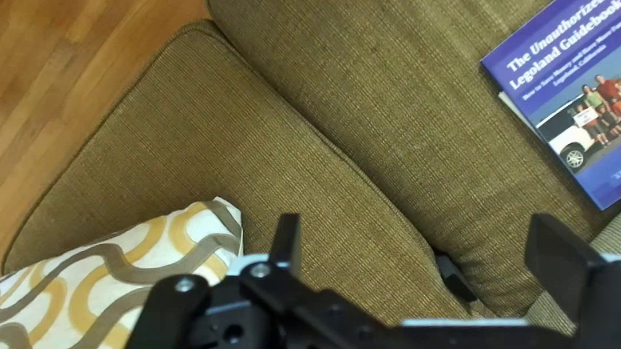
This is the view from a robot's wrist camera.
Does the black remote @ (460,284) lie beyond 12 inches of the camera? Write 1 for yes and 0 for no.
1
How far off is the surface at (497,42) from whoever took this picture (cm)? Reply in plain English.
In this image, the depth of the surface at (497,42) is roughly 48.9 centimeters.
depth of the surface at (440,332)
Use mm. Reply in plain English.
The surface at (440,332) lies at roughly 92 millimeters from the camera.
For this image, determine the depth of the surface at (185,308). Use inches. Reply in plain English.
The surface at (185,308) appears at a camera distance of 3.9 inches.
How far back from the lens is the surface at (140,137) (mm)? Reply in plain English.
The distance from the camera to the surface at (140,137) is 605 millimeters.
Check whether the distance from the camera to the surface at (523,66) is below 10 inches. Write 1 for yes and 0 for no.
0
